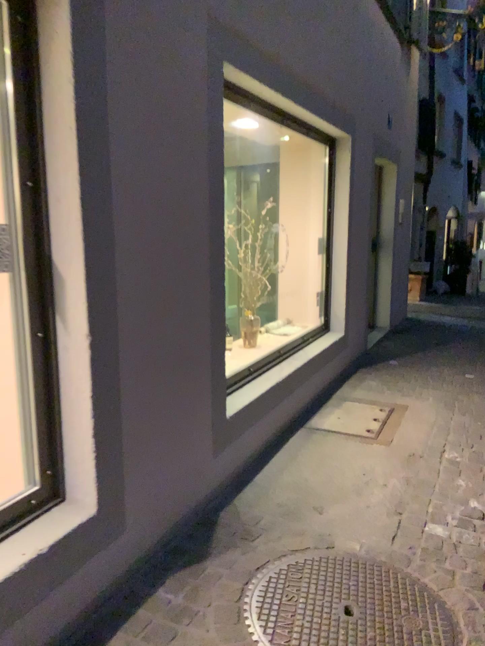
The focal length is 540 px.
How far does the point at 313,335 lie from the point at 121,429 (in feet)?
9.31

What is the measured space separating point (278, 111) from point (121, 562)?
2702mm

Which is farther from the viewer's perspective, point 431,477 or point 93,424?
point 431,477

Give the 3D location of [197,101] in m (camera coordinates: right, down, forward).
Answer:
(-0.19, -0.91, 2.27)

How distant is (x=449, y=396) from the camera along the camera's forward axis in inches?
167

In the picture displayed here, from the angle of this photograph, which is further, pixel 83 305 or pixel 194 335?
pixel 194 335

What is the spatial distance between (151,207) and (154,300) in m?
0.35

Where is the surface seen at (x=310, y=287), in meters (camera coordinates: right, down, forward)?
(0.61, -0.25, 4.76)

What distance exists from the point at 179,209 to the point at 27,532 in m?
1.29

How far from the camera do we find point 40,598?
1606 millimetres

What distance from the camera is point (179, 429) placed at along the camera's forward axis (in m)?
2.30

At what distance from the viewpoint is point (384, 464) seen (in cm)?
305

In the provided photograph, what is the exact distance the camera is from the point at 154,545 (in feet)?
7.09

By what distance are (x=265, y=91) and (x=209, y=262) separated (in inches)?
45.9

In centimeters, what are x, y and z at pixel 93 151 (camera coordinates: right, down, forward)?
(-47, -52, 170)

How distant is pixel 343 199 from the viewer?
15.6 ft

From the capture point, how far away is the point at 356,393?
4281 millimetres

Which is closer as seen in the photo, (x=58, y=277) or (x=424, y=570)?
(x=58, y=277)

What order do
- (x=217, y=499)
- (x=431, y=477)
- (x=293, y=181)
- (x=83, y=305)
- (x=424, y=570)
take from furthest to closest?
(x=293, y=181) → (x=431, y=477) → (x=217, y=499) → (x=424, y=570) → (x=83, y=305)

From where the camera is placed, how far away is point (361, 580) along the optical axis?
204 cm

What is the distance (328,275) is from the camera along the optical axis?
4801mm

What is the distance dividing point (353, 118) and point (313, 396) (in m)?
2.51

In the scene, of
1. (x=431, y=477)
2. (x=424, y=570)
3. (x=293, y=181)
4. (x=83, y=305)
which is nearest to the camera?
(x=83, y=305)
